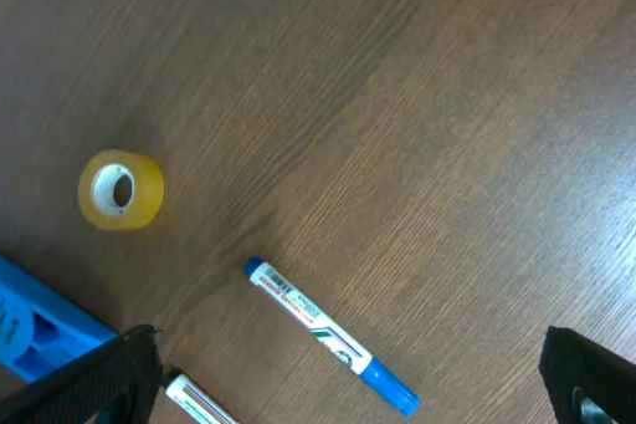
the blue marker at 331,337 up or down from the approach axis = down
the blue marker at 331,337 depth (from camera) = 25.4 cm
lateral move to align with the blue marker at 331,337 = 1.5 cm to the left
